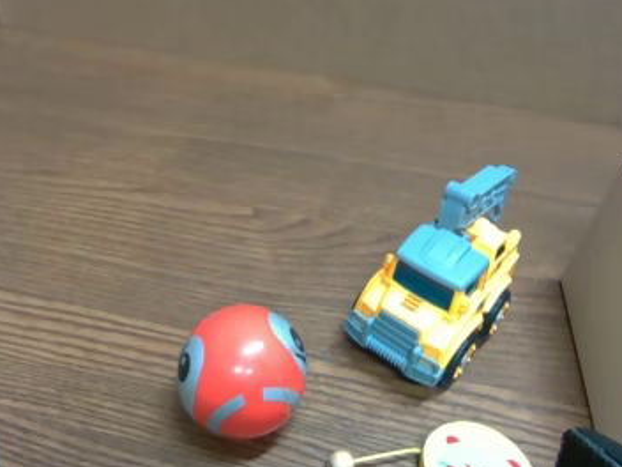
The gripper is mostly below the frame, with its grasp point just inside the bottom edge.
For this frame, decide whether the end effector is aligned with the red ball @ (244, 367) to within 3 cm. Nope.
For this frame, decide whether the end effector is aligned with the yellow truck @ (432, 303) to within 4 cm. Nope.
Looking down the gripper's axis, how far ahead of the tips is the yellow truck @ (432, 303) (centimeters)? Roughly 17.1 cm.
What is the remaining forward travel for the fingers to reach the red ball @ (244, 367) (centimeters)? Estimated 11.9 cm.
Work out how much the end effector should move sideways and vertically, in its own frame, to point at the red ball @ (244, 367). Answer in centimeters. Move 1.4 cm left and 7.7 cm down.
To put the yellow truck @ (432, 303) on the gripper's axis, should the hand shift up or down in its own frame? Go down.
